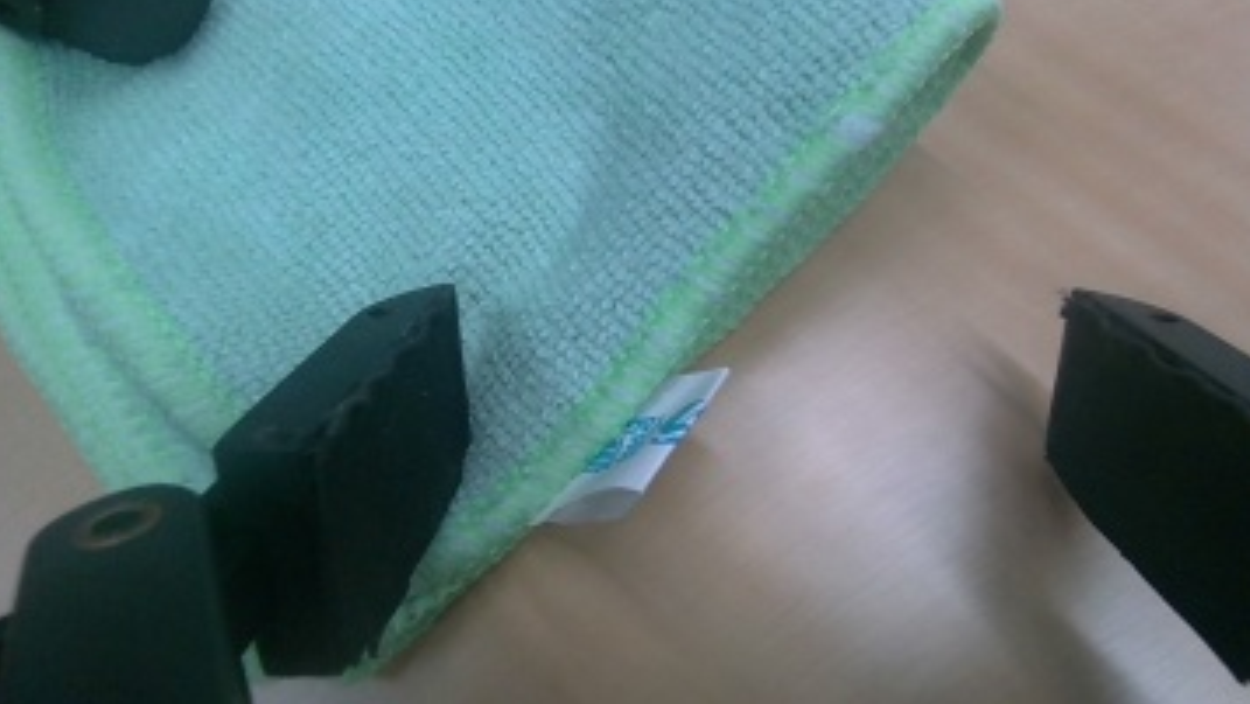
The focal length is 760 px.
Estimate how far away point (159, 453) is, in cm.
9.1
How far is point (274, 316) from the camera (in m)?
0.10
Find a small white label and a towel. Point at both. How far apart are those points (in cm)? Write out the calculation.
Small white label: at (607, 488), depth ≈ 9.5 cm
Towel: at (547, 85), depth ≈ 10.6 cm
Offset in the image plane ≈ 5.4 cm
Depth offset = 10.6 − 9.5 = 1.1 cm
Distance = √(offset in the image plane² + depth offset²) = √(5.4² + 1.1²) = 5.5 cm
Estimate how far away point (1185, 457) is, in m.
0.07
